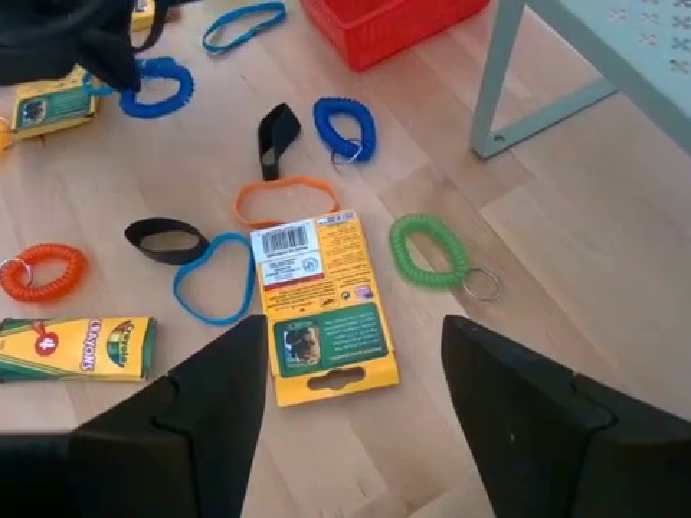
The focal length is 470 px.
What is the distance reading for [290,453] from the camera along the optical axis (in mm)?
258

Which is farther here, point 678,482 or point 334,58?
point 334,58

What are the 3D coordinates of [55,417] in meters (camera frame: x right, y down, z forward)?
(-0.177, 0.097, 0.273)

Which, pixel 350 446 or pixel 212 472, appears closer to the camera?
pixel 212 472

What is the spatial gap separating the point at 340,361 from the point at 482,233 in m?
0.12

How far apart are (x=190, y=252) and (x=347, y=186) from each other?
114 mm

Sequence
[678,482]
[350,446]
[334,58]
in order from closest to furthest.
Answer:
[678,482], [350,446], [334,58]

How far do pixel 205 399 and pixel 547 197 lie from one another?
0.967 ft

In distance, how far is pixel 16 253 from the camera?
319 millimetres

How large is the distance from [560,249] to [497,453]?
9.44 inches

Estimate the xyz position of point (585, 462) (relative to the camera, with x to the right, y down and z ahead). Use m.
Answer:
(0.031, 0.027, 0.063)

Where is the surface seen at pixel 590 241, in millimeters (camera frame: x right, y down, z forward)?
(151, -11, 297)

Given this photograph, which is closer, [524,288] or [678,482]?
[678,482]

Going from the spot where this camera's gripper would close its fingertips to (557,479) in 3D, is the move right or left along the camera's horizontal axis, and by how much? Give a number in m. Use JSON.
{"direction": "right", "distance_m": 0.026}

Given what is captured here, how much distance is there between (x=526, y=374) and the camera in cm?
7.8

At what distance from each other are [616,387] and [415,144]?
194mm

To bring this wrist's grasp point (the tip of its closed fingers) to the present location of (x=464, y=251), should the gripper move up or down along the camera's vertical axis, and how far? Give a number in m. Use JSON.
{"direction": "up", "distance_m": 0.023}

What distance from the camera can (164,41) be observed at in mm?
392

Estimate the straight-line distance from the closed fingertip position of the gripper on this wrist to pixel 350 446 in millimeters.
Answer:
171

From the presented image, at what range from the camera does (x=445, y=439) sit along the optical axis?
25.7cm

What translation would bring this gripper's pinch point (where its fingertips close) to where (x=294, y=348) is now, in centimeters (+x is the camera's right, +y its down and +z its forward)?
(-3.4, 3.4, 16.0)

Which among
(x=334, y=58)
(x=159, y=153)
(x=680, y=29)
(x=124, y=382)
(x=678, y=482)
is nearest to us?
(x=678, y=482)

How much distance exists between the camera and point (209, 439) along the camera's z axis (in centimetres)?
6.1

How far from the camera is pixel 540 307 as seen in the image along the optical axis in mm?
283

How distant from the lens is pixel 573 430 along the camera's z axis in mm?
65

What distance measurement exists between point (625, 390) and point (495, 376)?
0.731 ft

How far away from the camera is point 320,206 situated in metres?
0.32
